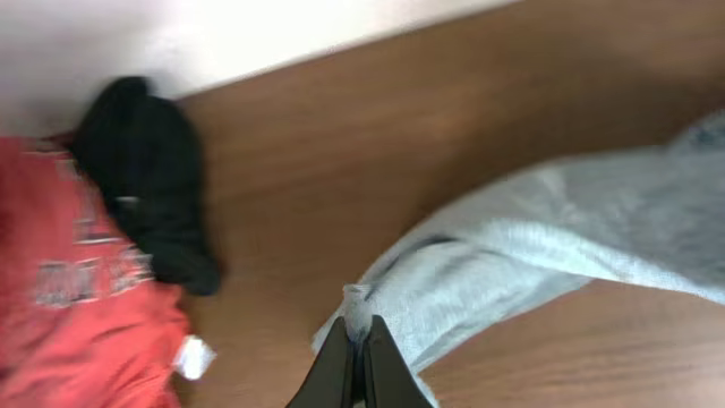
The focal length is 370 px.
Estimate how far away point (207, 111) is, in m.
0.458
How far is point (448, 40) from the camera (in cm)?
43.1
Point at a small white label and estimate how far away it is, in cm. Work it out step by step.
Position in the image: (195, 356)
Edge pixels: (179, 349), (206, 367)
Apparent size = sqrt((206 - 179)^2 + (367 - 349)^2) = 32 px
Real size ≈ 3.5 cm
Distance from the camera = focal length * real size / apparent size = 370 * 3.5 / 32 = 40.5 cm
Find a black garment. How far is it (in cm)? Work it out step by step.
Position in the image: (134, 147)
Edge pixels: (102, 92), (219, 279)
Apparent size = sqrt((219 - 102)^2 + (279 - 92)^2) = 221 px
Real size ≈ 25.0 cm
Distance from the camera = focal length * real size / apparent size = 370 * 25.0 / 221 = 41.9 cm
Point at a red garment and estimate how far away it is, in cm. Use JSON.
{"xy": [94, 330], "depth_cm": 34.6}
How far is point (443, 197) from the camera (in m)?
0.394
